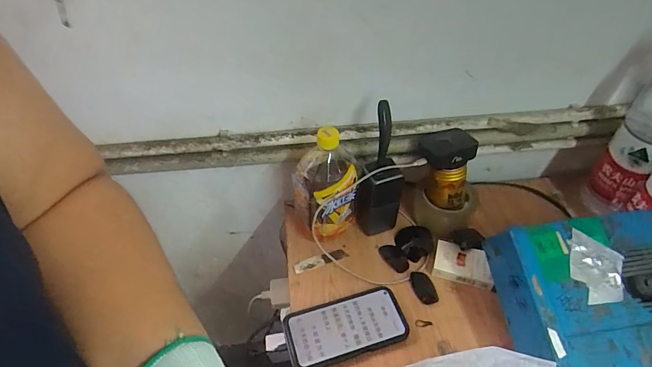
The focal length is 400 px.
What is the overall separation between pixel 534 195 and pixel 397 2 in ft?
1.764

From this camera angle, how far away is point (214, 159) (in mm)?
610

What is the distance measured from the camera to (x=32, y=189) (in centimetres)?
25.0

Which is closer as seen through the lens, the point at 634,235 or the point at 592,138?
the point at 634,235

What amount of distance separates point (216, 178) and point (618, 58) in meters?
0.666

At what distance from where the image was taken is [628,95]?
671mm

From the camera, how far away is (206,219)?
0.777 meters

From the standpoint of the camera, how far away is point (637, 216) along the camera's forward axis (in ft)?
1.729

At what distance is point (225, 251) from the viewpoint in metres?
0.833

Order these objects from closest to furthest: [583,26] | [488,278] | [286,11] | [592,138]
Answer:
[286,11] → [583,26] → [488,278] → [592,138]

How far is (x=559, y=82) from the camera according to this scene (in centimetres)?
61.1

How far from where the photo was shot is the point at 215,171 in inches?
26.45

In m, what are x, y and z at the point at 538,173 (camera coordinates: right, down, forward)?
(0.414, -0.019, 0.773)

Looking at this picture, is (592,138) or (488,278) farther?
(592,138)

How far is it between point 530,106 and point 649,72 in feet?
0.577

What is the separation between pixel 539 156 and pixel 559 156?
0.109 meters

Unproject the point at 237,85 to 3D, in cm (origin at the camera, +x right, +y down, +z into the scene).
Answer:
(-12.3, -13.6, 55.1)

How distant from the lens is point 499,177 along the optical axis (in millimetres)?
770

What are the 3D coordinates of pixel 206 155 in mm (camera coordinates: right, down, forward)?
(-182, -43, 603)

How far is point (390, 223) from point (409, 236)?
4.4 centimetres

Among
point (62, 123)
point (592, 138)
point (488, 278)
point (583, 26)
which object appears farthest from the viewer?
point (592, 138)

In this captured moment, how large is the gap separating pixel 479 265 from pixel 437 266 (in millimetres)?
67
